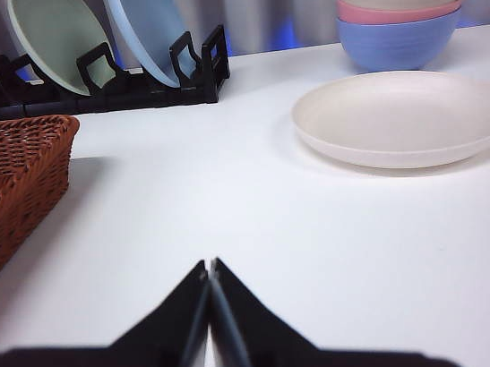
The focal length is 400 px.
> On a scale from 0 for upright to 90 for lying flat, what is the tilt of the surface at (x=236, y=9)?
~1 degree
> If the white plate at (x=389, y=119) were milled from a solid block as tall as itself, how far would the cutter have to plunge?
~0.9 in
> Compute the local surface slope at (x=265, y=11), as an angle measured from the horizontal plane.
~89 degrees
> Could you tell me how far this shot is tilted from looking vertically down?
~58 degrees
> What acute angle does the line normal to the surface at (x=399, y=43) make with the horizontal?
~18 degrees
